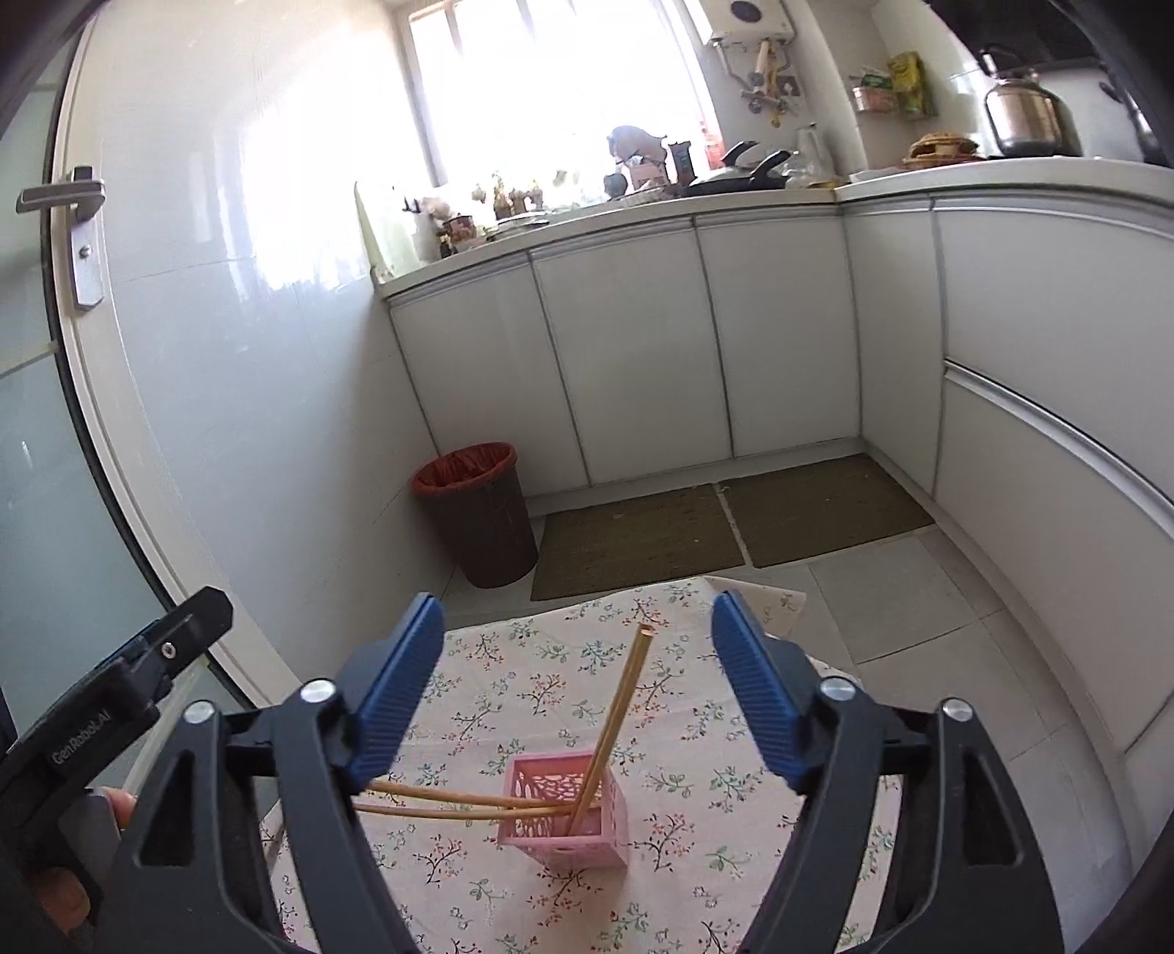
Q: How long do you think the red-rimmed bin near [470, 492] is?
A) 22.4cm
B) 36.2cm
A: B
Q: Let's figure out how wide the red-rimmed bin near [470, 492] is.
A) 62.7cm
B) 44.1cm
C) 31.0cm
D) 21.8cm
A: D
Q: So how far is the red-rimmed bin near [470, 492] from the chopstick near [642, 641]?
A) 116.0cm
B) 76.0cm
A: B
